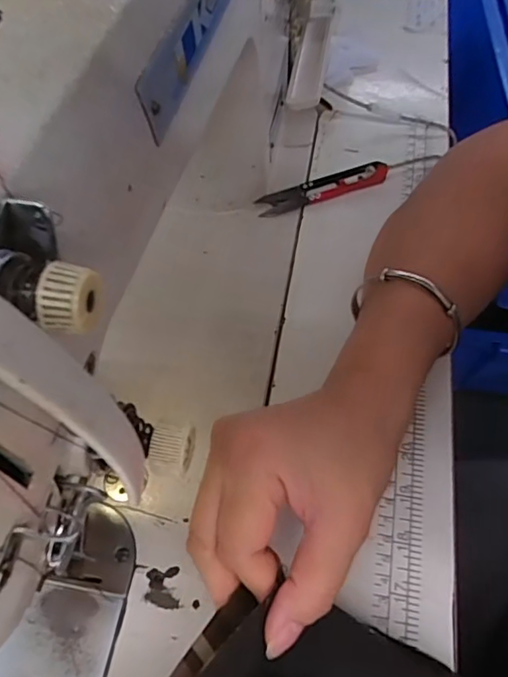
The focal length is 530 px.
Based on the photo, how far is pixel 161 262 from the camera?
379mm

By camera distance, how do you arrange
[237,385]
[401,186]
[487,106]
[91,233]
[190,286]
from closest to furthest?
[91,233] → [237,385] → [190,286] → [401,186] → [487,106]

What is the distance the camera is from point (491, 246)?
31.4 centimetres

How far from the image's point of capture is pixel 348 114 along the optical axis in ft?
1.532

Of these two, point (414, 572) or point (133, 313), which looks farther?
point (133, 313)

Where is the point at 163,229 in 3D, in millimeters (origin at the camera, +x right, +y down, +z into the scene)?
(-68, -83, 399)

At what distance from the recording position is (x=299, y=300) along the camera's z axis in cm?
36.9

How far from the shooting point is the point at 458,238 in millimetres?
311

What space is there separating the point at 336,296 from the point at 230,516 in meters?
0.193

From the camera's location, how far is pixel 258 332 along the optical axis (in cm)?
35.4

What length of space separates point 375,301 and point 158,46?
0.178 metres

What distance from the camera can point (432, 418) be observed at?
31.1 cm

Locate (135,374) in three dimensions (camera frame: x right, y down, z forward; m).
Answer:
(-0.076, 0.023, 0.339)

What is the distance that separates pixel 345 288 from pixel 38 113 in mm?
264

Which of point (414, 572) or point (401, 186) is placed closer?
point (414, 572)

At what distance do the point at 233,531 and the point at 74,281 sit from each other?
145 millimetres

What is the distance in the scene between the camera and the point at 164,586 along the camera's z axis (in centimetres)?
27.6

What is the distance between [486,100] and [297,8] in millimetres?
474

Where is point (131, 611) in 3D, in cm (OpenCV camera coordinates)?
(-6.3, 14.0, 27.0)

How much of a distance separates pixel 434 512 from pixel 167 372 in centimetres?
18.0

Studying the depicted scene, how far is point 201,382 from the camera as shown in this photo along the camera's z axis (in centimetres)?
33.7

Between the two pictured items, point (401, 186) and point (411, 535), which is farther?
point (401, 186)

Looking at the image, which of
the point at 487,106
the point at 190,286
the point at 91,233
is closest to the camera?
the point at 91,233
